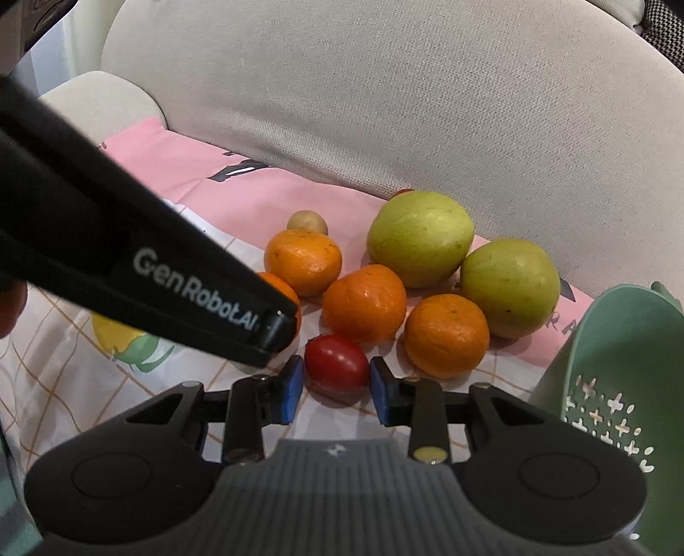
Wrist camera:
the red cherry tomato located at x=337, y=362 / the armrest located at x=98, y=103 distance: 49 centimeters
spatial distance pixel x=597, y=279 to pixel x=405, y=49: 28 centimeters
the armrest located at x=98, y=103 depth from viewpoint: 30 centimeters
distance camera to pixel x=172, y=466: 5 centimeters
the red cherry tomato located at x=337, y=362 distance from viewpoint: 13 centimeters
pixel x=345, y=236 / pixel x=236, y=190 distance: 10 centimeters
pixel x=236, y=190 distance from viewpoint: 24 centimeters
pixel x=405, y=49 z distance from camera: 22 centimeters
